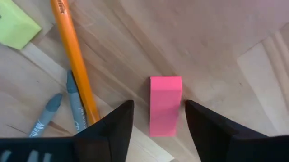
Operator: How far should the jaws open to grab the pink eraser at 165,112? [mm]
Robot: Roughly 21 mm.
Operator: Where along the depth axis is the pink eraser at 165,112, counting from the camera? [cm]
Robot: It's roughly 10.6 cm from the lens.
